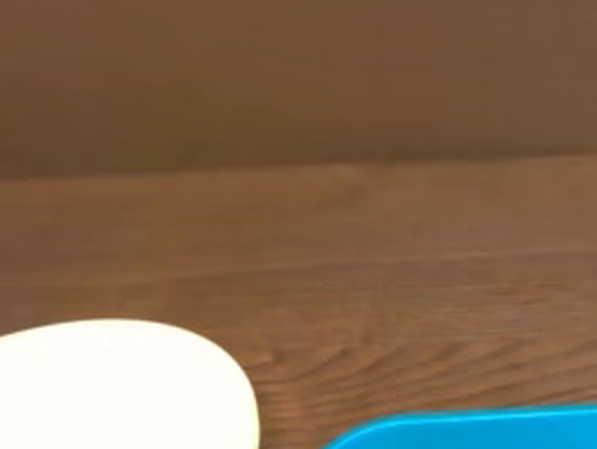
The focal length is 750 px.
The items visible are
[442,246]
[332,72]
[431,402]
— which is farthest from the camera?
[332,72]

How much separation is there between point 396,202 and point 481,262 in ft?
0.344

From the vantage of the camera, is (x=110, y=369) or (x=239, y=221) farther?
(x=239, y=221)

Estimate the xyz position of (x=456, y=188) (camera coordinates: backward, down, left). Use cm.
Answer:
(-55.1, -2.7, -11.9)

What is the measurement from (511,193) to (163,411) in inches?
11.57

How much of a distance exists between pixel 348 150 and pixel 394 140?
1.55 inches

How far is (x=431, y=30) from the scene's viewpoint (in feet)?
1.866

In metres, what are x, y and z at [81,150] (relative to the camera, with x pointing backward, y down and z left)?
(-0.683, -0.061, 0.175)

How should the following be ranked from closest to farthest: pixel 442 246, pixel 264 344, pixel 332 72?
pixel 264 344 < pixel 442 246 < pixel 332 72

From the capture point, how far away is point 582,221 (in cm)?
48.3

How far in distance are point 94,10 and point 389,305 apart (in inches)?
13.59

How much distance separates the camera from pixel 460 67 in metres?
0.579

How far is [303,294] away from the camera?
45.4 cm

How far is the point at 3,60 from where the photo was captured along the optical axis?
0.655 metres

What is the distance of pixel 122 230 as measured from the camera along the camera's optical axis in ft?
1.845

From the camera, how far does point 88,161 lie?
0.687m

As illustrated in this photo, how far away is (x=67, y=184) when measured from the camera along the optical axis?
0.647 meters

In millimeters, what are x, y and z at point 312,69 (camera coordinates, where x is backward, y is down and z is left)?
(-605, -121, -14)

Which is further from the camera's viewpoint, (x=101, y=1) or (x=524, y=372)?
(x=101, y=1)

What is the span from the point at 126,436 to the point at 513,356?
0.189 m

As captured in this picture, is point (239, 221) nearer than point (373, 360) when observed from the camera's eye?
No

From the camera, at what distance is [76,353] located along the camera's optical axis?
405 mm

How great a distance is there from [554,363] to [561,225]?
0.482 feet
